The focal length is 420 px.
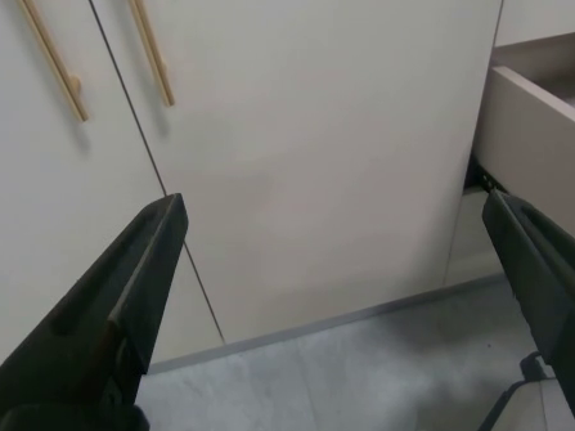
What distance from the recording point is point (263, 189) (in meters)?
0.43

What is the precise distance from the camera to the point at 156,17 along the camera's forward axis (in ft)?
1.05

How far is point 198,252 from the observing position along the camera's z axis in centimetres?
46.1

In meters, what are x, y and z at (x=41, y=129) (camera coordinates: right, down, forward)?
(-0.202, -0.071, 0.354)

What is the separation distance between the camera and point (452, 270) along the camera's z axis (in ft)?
1.82

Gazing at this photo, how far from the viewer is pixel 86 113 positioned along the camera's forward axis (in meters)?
0.35

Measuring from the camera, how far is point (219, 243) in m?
0.46

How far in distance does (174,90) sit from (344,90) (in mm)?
147

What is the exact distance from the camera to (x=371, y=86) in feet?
1.24

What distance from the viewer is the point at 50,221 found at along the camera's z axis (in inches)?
15.98

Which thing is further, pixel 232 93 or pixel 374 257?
pixel 374 257

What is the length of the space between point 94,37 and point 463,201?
1.326 ft

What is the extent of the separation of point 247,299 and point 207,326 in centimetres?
7.9

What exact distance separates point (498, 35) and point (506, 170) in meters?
0.16

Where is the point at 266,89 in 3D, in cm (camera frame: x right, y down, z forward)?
(-1.7, -10.9, 36.6)

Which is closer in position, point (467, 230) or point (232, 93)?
point (232, 93)
